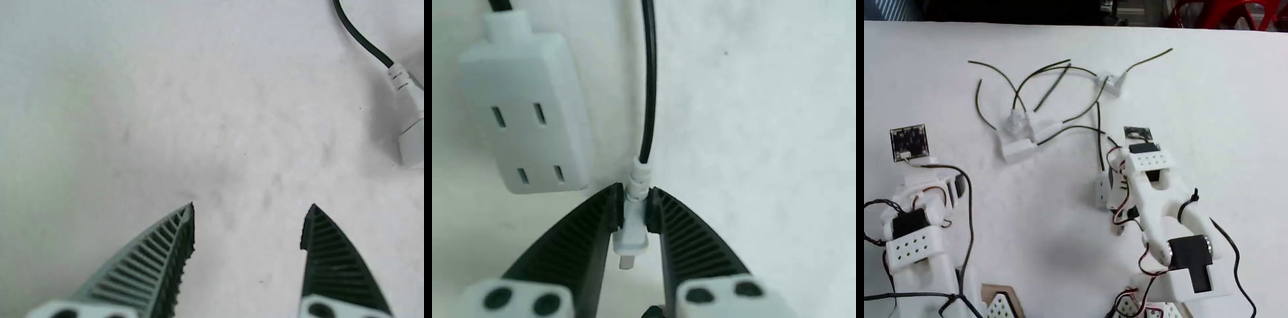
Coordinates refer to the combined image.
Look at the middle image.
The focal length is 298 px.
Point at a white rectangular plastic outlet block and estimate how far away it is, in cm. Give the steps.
Position in the image: (532, 112)
Opposite edges: (474, 116), (580, 89)
Span in the image = √((580 − 474)² + (116 − 89)²) = 109 px
True span ≈ 3.4 cm
Distance = focal length × true span ÷ span in the image = 298 × 3.4 ÷ 109 = 9.3 cm
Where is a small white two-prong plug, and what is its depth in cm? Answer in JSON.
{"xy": [630, 233], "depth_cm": 13.0}
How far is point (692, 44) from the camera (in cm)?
9.6
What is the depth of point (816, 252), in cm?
15.9
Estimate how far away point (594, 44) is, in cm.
9.8
